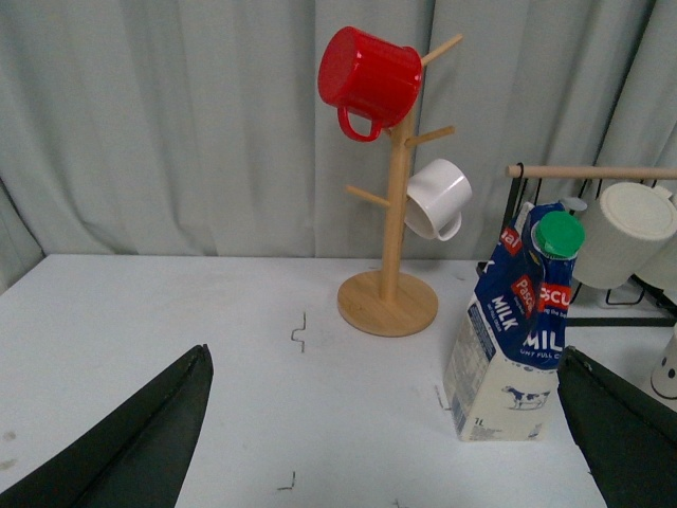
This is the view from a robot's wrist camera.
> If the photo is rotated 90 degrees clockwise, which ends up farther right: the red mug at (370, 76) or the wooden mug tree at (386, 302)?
the red mug
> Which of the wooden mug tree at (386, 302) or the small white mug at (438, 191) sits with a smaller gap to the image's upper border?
the small white mug
